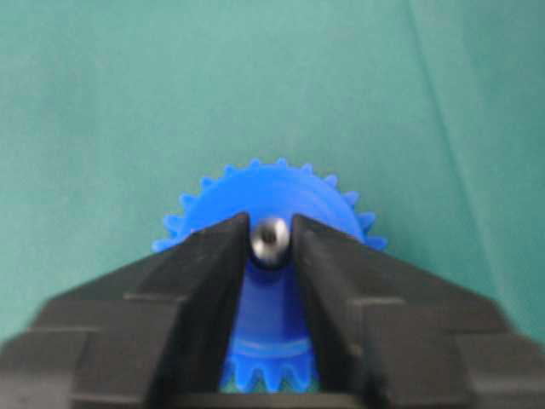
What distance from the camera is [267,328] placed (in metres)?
0.161

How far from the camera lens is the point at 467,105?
0.792 feet

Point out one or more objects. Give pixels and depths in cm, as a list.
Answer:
- shaft (270, 239): 16.5 cm

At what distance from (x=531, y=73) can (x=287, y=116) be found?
112 mm

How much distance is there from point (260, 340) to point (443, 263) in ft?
0.296

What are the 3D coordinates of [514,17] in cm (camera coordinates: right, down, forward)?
(11.6, -9.2, 26.0)

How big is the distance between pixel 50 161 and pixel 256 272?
4.49 inches

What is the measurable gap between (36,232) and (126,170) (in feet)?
0.140

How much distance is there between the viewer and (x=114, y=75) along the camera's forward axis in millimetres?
247

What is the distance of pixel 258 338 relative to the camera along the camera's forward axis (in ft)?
0.524

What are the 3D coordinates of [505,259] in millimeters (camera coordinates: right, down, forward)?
(92, 18, 215)

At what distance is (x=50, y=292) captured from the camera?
209 millimetres

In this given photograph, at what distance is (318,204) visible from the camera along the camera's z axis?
0.178m

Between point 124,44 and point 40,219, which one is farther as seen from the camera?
point 124,44

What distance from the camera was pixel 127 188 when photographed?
22.6cm

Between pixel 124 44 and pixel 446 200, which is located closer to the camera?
pixel 446 200

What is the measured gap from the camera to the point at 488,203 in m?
0.224
